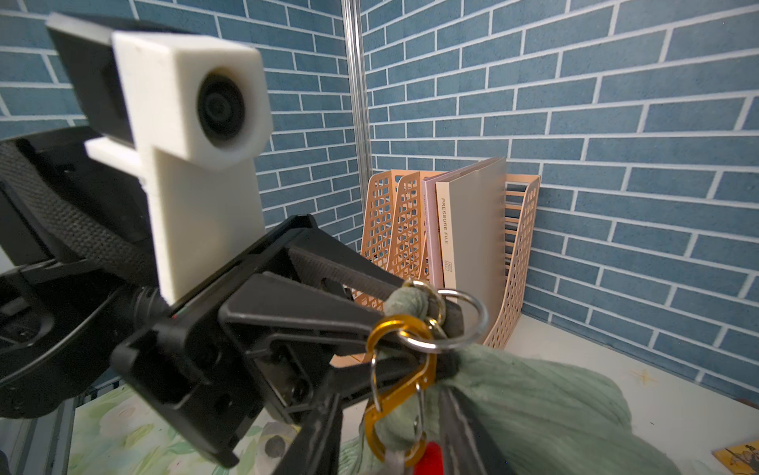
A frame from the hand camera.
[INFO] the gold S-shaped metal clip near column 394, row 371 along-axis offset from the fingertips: 0.006 m
